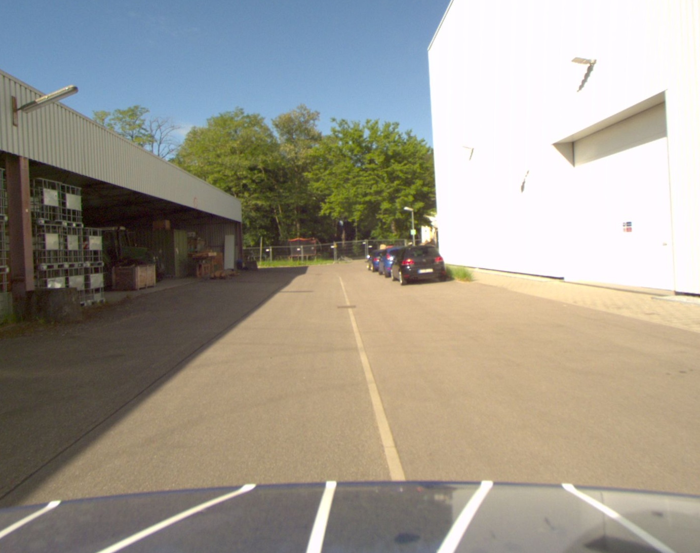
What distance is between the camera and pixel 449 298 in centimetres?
1378

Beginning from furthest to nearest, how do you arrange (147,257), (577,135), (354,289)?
(147,257) > (354,289) > (577,135)

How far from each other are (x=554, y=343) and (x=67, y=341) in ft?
28.7

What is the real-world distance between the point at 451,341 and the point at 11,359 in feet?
23.9

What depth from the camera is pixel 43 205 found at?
11.2 m

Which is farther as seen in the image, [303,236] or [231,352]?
[303,236]

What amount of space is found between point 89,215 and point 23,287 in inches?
1002

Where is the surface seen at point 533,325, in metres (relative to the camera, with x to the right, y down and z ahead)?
(3.39, 0.89, 8.83)

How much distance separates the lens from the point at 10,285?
10375 millimetres

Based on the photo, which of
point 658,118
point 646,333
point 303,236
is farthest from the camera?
point 303,236

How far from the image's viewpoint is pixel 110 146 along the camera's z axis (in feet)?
47.9

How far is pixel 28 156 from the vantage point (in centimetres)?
1058

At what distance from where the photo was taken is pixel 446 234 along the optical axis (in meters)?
29.2

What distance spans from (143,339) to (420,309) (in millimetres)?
6637

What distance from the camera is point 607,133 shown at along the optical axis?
1290 cm

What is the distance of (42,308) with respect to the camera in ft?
33.3

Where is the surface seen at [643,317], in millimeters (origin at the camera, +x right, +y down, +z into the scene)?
(5292, 727, 8665)

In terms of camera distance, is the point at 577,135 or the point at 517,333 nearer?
the point at 517,333

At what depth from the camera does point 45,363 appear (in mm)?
7056

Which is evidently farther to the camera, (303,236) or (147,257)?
(303,236)

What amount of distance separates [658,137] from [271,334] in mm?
10020

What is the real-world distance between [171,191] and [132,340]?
1314 cm

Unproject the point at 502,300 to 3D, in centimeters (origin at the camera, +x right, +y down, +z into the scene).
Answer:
(394, 61, 1232)
